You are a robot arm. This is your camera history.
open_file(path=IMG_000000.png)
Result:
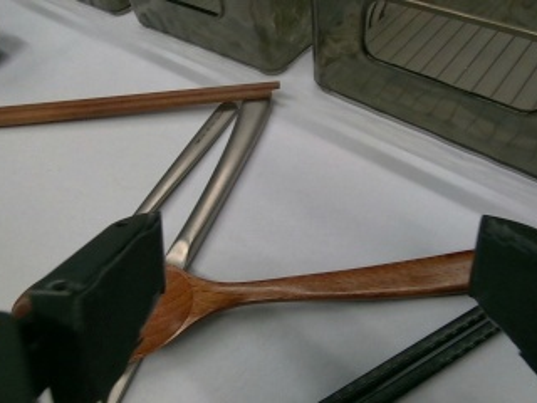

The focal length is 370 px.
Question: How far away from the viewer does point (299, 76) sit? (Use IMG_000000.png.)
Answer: 22.6 centimetres

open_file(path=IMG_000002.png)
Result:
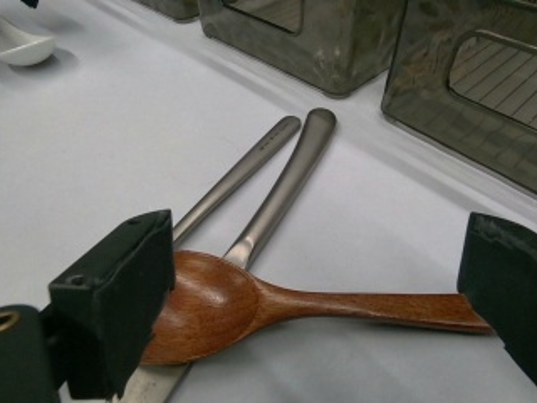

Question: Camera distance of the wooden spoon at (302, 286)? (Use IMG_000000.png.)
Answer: 13.6 centimetres

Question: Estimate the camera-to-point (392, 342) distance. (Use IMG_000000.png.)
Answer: 13.0 centimetres

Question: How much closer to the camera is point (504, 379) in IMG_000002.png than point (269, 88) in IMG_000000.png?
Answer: 9.0 centimetres

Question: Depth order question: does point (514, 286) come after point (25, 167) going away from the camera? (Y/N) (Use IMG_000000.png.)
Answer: N

